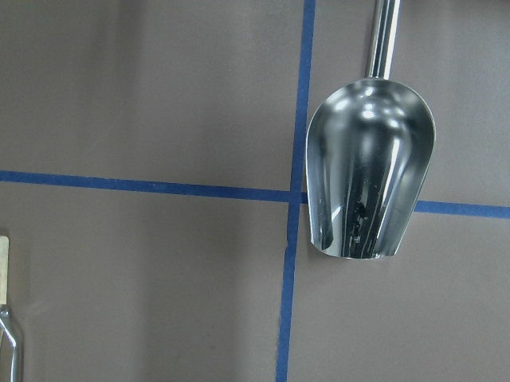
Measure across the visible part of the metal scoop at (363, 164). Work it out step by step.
Physical span ~ 16.7 cm
Edges: (341, 256), (392, 50)
Span in pixels = sqrt((392 - 341)**2 + (256 - 50)**2) = 212 px
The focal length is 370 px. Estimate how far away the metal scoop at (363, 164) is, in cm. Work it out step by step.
Distance from the camera = focal length * physical span / span in pixels = 370 * 16.7 / 212 = 29.1 cm
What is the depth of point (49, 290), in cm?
33.7
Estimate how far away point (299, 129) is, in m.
0.327
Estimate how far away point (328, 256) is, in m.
0.323
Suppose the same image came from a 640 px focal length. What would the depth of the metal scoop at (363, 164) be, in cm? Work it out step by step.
Distance from the camera = focal length * physical span / span in pixels = 640 * 16.7 / 212 = 50.4 cm
